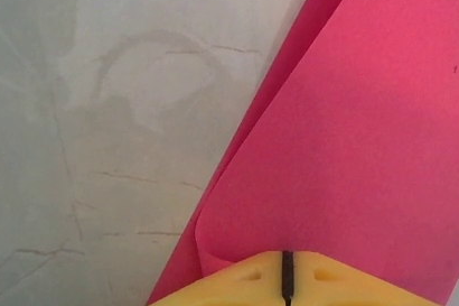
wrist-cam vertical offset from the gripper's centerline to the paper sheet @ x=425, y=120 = up by 0.9 in
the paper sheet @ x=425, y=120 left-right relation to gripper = right
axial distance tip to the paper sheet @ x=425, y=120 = 1.1 in
